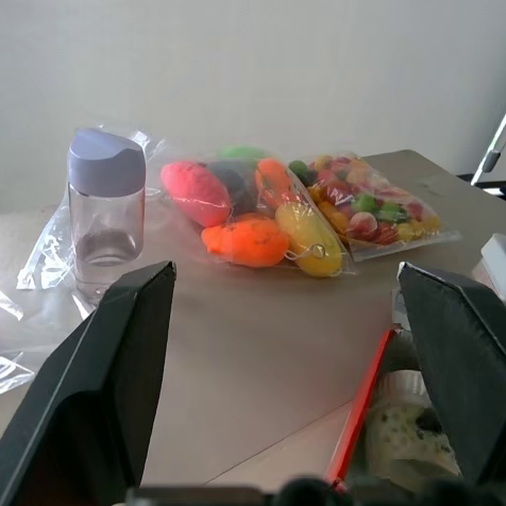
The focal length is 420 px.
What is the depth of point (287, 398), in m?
0.309
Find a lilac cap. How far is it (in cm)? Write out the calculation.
Pixel: (106, 164)
Edges: (68, 163), (145, 163)
Size in pixels = 145 - 68 = 77 px
Physical size ≈ 5.1 cm
Distance from the camera = focal length × physical size / size in pixels = 420 × 5.1 / 77 = 27.8 cm
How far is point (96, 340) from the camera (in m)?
0.066
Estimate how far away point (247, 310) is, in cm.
37.2
